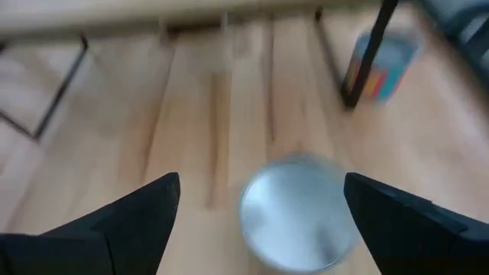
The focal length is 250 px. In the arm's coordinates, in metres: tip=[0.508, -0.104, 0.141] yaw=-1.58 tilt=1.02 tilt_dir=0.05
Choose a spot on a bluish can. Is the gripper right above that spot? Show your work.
Bluish can: pixel (380, 65)
Where the gripper would land: (267, 256)
Gap right in the image ≈ 0.126 m
Gap up in the image ≈ 0.167 m
Image right, in the arm's axes = (cos(yaw), sin(yaw)) = (cos(-1.58), sin(-1.58)) = (-0.009, -1.000)
Image up, in the arm's axes = (-sin(yaw), cos(yaw)) = (1.000, -0.009)
Move = gap right · image right + gap up · image up = 0.126 · (-0.009, -1.000) + 0.167 · (1.000, -0.009) = (0.166, -0.128) m
Goal = tip + move = (0.508, -0.104) + (0.166, -0.128) = (0.674, -0.232) m
Distance to move = √(0.166² + (-0.128)²) = 0.210 m
Lined up (within 0.02 m)? 0.210 ≥ 0.02, so no
